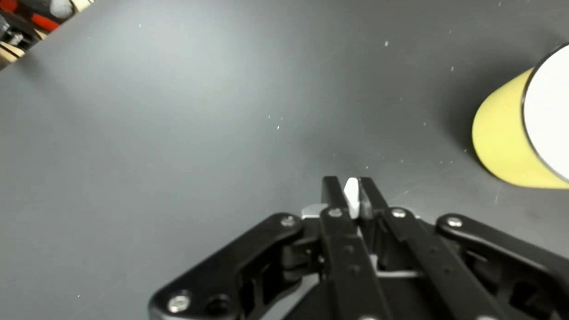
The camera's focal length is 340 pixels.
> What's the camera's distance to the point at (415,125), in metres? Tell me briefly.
The camera sees the point at (415,125) at a depth of 0.288 m.
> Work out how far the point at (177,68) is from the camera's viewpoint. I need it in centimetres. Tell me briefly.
Looking through the camera, the point at (177,68) is about 31.7 cm away.
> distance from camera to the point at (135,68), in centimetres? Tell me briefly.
The estimated depth of the point at (135,68) from the camera is 32.3 cm.
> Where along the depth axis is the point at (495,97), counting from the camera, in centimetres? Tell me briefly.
The point at (495,97) is at a depth of 24.9 cm.
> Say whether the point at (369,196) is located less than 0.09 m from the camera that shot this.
Nope.
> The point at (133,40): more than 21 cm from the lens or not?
Yep.
